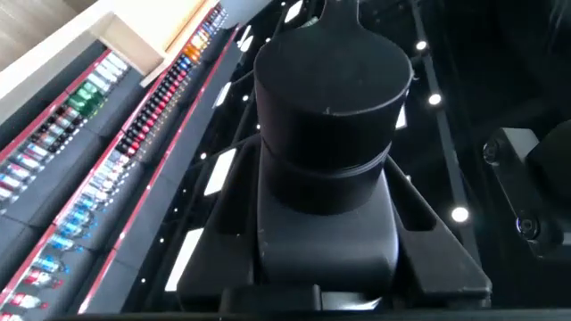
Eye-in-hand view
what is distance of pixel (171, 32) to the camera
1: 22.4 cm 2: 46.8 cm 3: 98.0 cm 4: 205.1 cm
3
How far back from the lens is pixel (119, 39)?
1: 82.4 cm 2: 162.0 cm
1
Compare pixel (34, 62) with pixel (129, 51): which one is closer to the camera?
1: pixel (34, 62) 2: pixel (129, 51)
1
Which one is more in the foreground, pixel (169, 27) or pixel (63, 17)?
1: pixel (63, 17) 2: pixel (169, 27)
1
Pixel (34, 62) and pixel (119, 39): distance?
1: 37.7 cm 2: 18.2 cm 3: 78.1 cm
1
